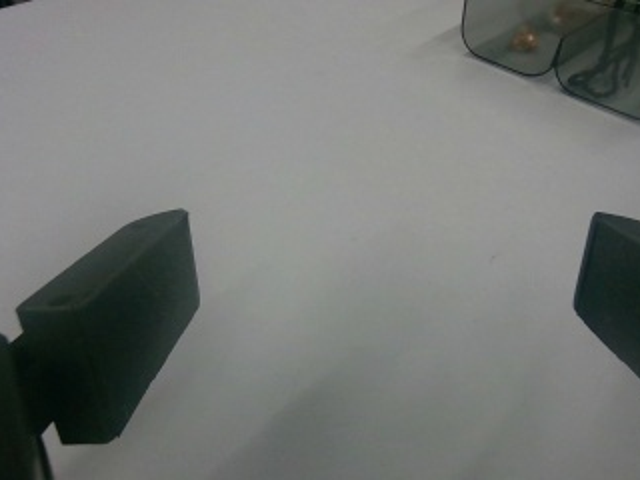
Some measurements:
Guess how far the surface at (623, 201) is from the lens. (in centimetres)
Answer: About 16.3 cm from the camera.
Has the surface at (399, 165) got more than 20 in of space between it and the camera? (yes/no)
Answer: no
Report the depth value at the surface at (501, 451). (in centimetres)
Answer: Around 10.7 cm.
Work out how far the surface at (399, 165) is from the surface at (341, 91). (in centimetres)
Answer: I get 7.2 cm.
